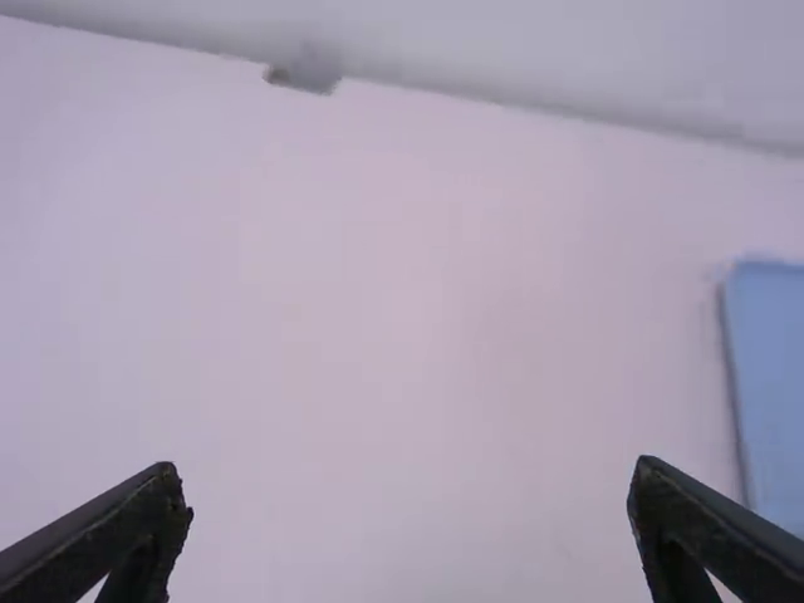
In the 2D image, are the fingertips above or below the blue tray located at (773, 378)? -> Below.
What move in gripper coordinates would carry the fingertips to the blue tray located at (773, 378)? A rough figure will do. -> Right 22 centimeters; down 9 centimeters; forward 18 centimeters.
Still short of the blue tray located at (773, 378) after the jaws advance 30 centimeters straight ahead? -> Nope.
